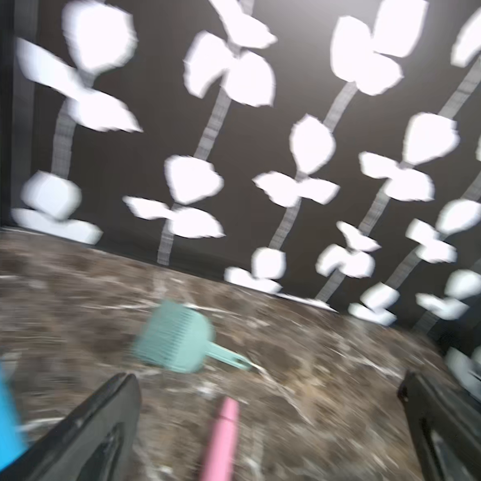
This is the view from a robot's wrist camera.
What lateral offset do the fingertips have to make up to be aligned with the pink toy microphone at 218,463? 0.065m left
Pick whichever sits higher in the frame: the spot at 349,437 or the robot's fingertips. The robot's fingertips
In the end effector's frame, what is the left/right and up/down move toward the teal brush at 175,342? 0.162m left and 0.286m down
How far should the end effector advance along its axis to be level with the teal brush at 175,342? Approx. 0.274m
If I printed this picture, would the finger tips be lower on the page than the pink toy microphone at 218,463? No
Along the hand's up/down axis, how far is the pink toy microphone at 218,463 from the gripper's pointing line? 0.315m down
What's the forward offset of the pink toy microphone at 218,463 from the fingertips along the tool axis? Approx. 0.121m
